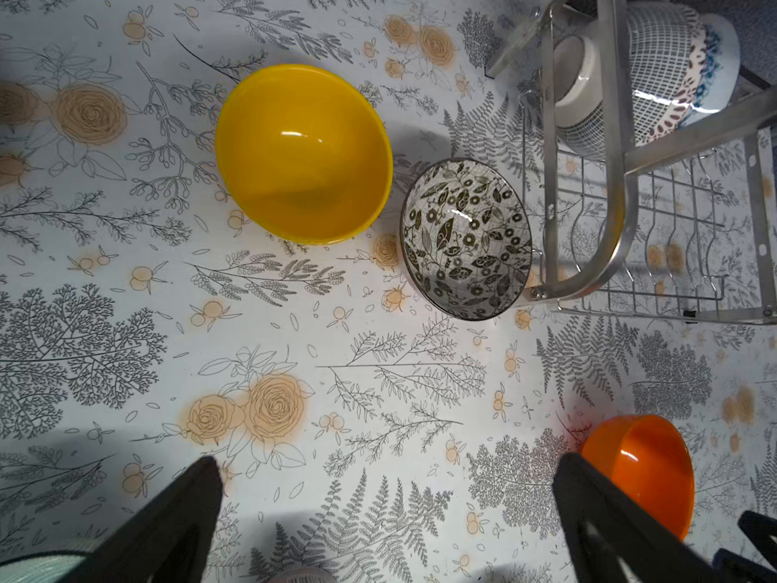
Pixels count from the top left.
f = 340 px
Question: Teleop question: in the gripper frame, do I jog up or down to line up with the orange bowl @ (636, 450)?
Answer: down

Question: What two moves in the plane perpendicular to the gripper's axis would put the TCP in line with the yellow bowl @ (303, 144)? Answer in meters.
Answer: left by 0.061; up by 0.053

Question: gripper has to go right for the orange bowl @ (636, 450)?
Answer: Yes

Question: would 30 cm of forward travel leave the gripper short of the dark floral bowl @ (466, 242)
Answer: No

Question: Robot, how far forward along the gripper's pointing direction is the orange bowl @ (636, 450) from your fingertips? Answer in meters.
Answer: 0.176

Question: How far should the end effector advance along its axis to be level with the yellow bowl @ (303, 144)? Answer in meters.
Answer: 0.211

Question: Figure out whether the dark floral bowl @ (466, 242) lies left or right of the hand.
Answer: right

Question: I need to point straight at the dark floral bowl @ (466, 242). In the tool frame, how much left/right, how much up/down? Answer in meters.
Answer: right by 0.074; down by 0.028

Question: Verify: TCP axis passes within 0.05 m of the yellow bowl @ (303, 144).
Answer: No

